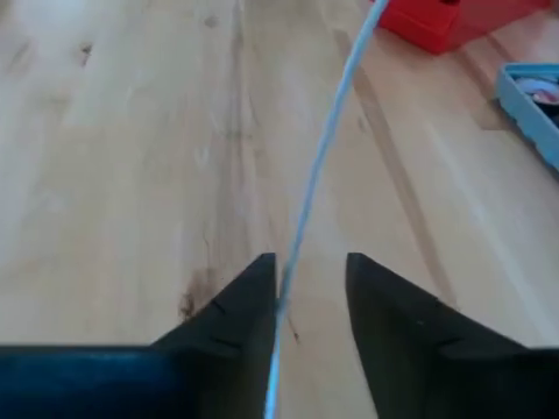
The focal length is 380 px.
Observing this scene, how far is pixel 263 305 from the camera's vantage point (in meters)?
0.074

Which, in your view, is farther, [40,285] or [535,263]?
[535,263]

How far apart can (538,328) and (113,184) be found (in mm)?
238

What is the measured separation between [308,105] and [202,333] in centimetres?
24.6

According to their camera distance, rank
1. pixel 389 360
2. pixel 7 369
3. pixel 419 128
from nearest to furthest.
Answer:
pixel 7 369 < pixel 389 360 < pixel 419 128

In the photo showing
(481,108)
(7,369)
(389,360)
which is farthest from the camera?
(481,108)

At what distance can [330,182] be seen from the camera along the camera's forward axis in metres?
0.236

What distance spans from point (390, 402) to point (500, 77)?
304mm

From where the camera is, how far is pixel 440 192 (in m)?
0.237

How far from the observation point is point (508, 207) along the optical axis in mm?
233

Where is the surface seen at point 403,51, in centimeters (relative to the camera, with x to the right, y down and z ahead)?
(11.4, -14.5, 34.8)

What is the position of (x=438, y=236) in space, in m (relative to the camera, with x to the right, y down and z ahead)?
(0.090, 0.015, 0.215)

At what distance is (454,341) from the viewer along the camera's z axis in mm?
60

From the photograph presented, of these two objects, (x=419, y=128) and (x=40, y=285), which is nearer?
(x=40, y=285)

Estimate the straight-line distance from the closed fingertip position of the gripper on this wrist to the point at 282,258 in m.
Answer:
0.090

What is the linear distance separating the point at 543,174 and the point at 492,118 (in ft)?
0.200

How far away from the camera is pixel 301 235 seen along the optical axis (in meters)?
0.203

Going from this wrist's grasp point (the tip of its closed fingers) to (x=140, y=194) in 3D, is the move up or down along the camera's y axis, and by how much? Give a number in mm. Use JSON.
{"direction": "up", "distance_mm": 27}

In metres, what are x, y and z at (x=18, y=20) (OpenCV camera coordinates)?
(-0.233, -0.169, 0.334)

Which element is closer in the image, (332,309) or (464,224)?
(332,309)

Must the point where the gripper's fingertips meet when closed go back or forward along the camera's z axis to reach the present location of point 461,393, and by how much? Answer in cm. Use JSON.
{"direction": "back", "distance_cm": 5.7}

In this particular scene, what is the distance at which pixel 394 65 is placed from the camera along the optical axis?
332mm

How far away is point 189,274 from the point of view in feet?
0.617

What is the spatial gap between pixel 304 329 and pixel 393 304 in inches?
4.26

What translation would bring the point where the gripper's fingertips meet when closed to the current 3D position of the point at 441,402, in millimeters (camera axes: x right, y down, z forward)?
(14, 11, -52)

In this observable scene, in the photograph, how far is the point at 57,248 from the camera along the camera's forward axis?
0.191 metres

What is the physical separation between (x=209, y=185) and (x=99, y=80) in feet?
0.457
